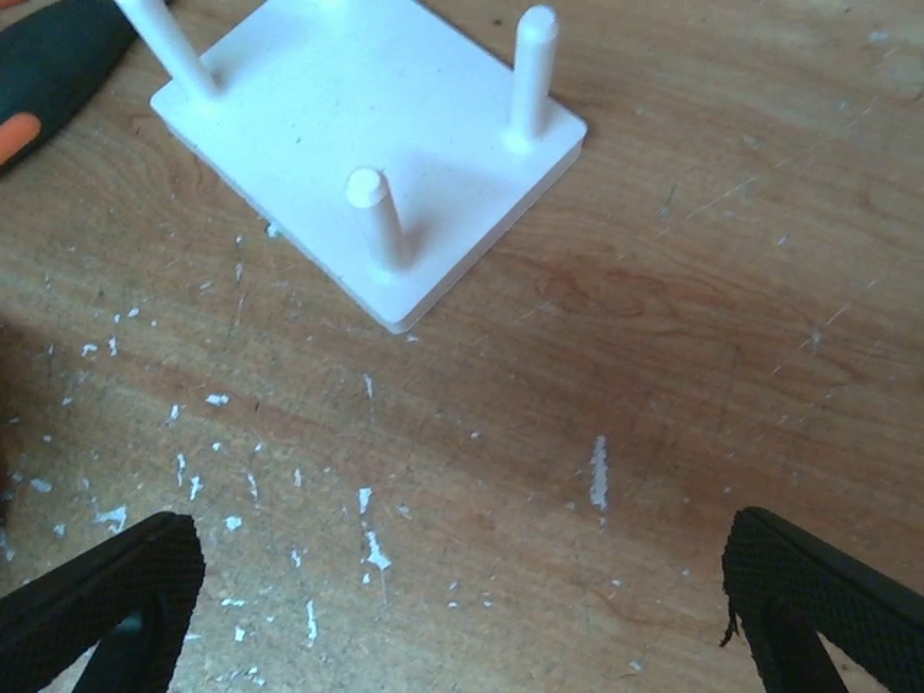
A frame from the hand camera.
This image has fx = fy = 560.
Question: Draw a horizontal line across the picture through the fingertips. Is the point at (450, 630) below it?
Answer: Yes.

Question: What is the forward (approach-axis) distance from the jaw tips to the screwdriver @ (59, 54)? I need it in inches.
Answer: Roughly 8.0 in.

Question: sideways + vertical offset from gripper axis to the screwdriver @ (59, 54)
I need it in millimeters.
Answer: You'd move 181 mm to the left and 76 mm up.

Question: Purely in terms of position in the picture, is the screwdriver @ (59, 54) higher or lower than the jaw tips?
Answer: In the picture, the screwdriver @ (59, 54) appears higher than the jaw tips.

